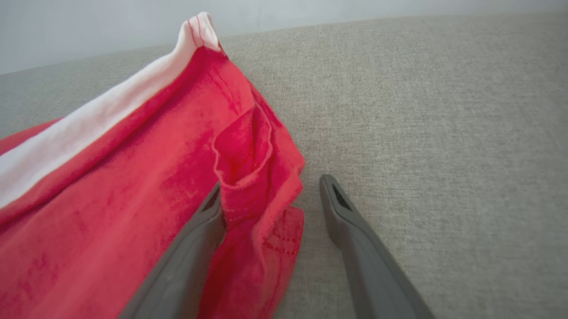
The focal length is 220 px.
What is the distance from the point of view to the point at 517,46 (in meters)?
0.10

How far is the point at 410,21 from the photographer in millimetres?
126

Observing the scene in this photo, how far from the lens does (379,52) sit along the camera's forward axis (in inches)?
4.67

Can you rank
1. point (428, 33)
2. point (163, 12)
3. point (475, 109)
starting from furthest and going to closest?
point (163, 12) > point (428, 33) > point (475, 109)

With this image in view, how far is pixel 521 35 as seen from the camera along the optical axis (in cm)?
10.2

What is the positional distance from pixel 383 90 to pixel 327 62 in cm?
3.8

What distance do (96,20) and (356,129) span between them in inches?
18.02

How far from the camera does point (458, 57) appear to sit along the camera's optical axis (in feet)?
0.35

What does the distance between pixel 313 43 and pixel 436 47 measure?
68mm

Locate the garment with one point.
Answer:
[111, 186]

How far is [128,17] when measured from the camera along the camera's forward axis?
318mm

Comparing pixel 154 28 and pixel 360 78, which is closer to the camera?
pixel 360 78

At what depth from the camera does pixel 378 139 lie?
0.317 ft

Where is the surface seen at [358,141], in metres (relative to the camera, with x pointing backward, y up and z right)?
(-0.099, 0.016, 0.034)

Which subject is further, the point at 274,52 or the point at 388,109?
the point at 274,52

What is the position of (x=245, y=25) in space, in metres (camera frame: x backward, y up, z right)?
(-0.293, 0.205, -0.053)

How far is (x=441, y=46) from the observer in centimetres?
11.1

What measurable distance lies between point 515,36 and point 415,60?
5.2 cm
